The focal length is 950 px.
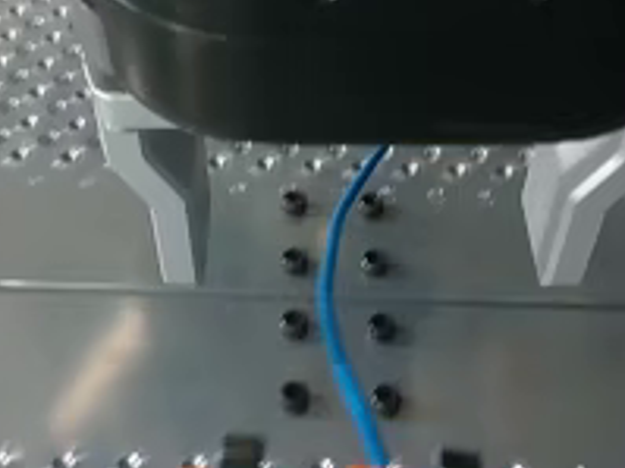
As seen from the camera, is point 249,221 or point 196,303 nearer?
point 196,303

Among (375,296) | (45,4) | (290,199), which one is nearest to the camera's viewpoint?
(375,296)

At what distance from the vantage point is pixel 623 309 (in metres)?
0.35

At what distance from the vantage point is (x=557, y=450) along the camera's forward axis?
12.17 inches

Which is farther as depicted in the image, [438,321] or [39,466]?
[438,321]

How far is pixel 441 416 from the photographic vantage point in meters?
0.32

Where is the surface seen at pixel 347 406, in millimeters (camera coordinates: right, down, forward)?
(11, 57, 315)

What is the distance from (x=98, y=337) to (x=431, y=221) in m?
0.14

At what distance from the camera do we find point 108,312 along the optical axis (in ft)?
1.10

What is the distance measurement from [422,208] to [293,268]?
0.205ft

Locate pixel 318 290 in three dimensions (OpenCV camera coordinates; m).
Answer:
(0.002, 0.020, 0.345)

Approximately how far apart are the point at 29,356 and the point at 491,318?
0.530 feet

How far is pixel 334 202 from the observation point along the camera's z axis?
379 mm

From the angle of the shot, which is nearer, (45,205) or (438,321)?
(438,321)

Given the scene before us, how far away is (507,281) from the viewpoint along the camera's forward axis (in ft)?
1.17

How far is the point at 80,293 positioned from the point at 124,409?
52mm

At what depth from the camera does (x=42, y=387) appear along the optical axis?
1.029ft

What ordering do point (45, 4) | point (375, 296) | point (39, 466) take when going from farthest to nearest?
point (45, 4), point (375, 296), point (39, 466)

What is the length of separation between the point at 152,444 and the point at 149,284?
6.5 centimetres

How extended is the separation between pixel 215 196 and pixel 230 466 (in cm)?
26.7

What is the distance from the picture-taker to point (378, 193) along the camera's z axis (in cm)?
38.4

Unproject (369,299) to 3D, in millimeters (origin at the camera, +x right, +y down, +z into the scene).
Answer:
(20, 24, 346)

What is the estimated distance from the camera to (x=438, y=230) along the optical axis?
1.219ft
